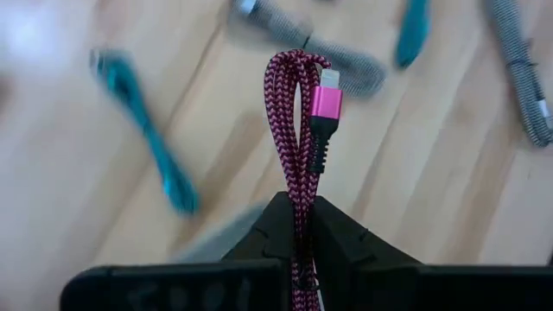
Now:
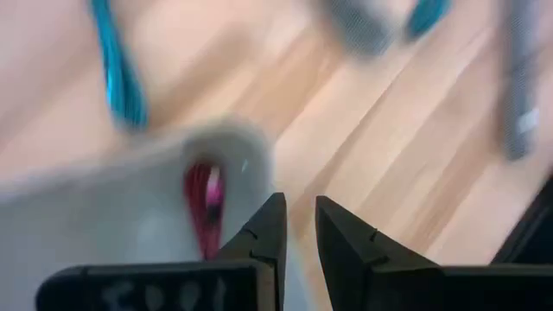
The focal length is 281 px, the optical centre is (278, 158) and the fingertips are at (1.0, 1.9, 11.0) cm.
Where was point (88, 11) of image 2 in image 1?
[139, 133]
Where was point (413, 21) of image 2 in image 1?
[399, 54]
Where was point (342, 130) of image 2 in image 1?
[363, 163]
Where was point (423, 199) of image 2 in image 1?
[459, 204]
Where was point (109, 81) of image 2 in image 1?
[166, 184]
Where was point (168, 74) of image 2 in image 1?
[208, 163]
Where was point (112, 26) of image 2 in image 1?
[158, 140]
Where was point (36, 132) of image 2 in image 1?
[120, 234]
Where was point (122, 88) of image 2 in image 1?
[176, 185]
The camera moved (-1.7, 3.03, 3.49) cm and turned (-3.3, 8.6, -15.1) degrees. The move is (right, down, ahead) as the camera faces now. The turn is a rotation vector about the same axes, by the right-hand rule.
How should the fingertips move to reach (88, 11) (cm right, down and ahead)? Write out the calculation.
Same point in image 1: (139, 133)
Lens distortion: small
Without the rotation = (139, 133) rotated by (3.3, -8.6, 15.1) degrees = (96, 69)
Disparity in y = 69 - 11 = 58 px
Pixels from centre = 69 - 158 = -89 px
Depth = (focal length · move down - pixels from centre · move ahead) / disparity = (281 · 3.03 - (-89) · 3.49) / 58 = (851.43 - (-310.61)) / 58 = 1162.04 / 58 = 20.0 cm
Right of the camera ≈ -13.8 cm
Down from the camera ≈ -10.6 cm
Offset = (right, down, depth) - fingertips = (-13.8, -10.6, 20.0) - (1.0, 1.9, 11.0) = (-14.8, -12.5, 9.0) cm
Would the fingertips close on that exact spot? no
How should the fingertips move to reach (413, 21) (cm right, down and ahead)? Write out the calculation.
Same point in image 1: (399, 54)
Lens distortion: small
Without the rotation = (399, 54) rotated by (3.3, -8.6, 15.1) degrees = (377, 71)
Disparity in y = 71 - 21 = 50 px
Pixels from centre = 71 - 158 = -87 px
Depth = (focal length · move down - pixels from centre · move ahead) / disparity = (281 · 3.03 - (-87) · 3.49) / 50 = (851.43 - (-303.63)) / 50 = 1155.06 / 50 = 23.1 cm
Right of the camera ≈ 11.3 cm
Down from the camera ≈ -11.5 cm
Offset = (right, down, depth) - fingertips = (11.3, -11.5, 23.1) - (1.0, 1.9, 11.0) = (10.3, -13.4, 12.1) cm
Would the fingertips close on that exact spot? no
